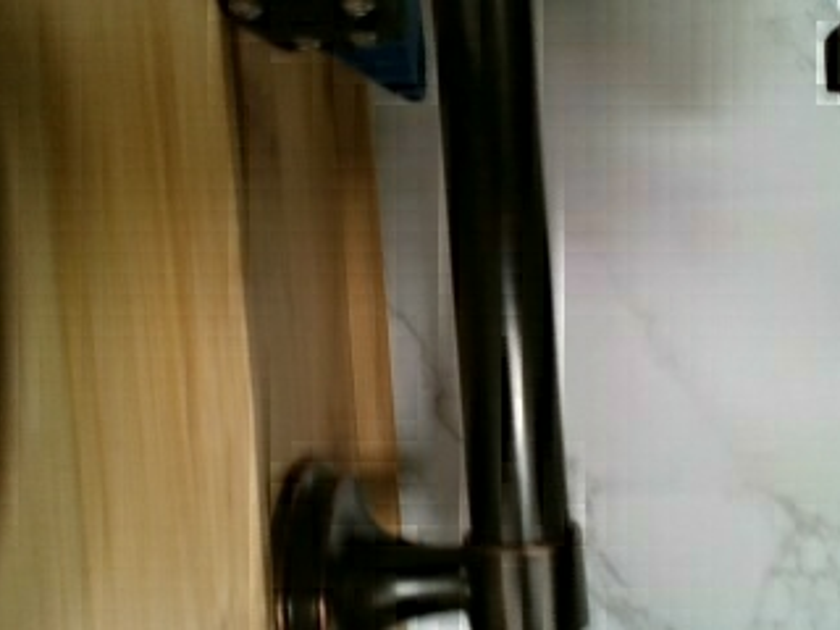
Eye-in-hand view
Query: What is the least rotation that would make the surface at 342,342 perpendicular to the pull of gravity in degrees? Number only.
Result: 89
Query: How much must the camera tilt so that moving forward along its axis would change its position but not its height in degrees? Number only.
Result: 81
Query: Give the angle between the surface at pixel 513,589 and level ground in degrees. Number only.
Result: 2
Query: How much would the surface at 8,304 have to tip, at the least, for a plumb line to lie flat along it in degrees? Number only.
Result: 88
